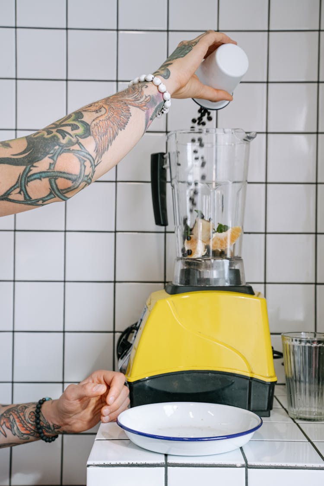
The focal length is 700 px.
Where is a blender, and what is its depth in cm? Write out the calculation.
Pixel: (202, 286)
Opposite edges: (200, 400), (204, 128)
Size in the image = √((204 - 200)² + (400 - 128)²) = 272 px
Actual size ≈ 43.8 cm
Distance = focal length × actual size / size in the image = 700 × 43.8 / 272 = 112.7 cm
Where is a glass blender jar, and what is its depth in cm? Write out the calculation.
Pixel: (205, 202)
Opposite edges: (203, 128), (208, 286)
Size in the image = √((208 - 203)² + (286 - 128)²) = 158 px
Actual size ≈ 27.6 cm
Distance = focal length × actual size / size in the image = 700 × 27.6 / 158 = 122.3 cm
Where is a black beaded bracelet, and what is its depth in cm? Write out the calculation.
Pixel: (38, 422)
Opposite edges: (38, 400), (46, 442)
Size in the image = √((46 - 38)² + (442 - 400)²) = 43 px
Actual size ≈ 7.3 cm
Distance = focal length × actual size / size in the image = 700 × 7.3 / 43 = 118.8 cm
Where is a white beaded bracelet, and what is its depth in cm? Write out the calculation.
Pixel: (159, 87)
Opposite edges: (141, 74), (169, 107)
Size in the image = √((169 - 141)² + (107 - 74)²) = 43 px
Actual size ≈ 6.1 cm
Distance = focal length × actual size / size in the image = 700 × 6.1 / 43 = 99.3 cm
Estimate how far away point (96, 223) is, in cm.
139.5
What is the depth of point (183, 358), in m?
1.114
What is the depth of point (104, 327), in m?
1.396
